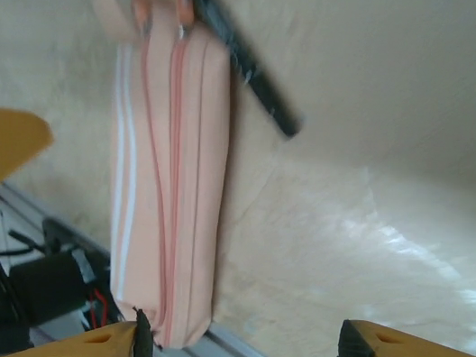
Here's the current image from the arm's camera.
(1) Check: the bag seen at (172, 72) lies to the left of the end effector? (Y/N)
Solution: Y
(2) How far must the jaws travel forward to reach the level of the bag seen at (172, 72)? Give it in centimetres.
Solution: Close to 12 cm.
